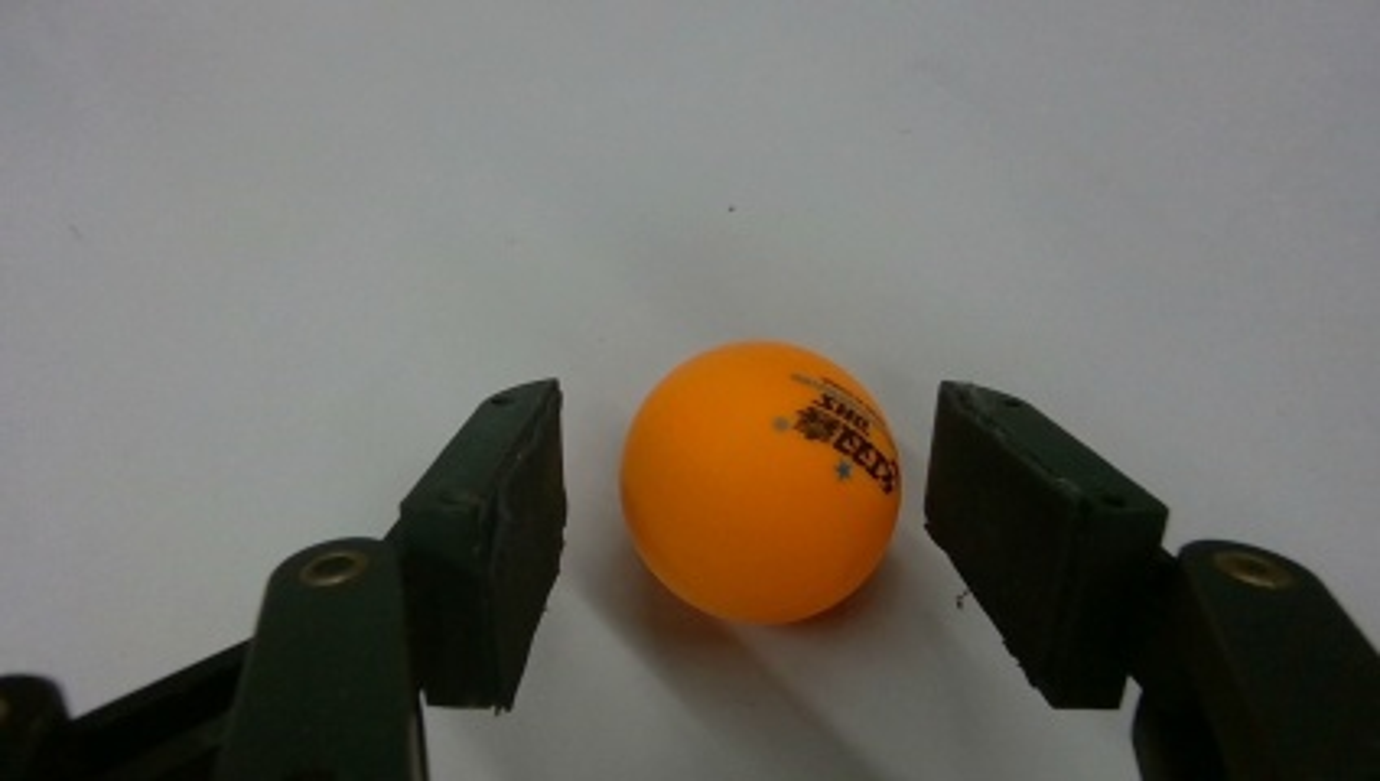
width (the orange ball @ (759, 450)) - 36 mm
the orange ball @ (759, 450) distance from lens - 85 mm
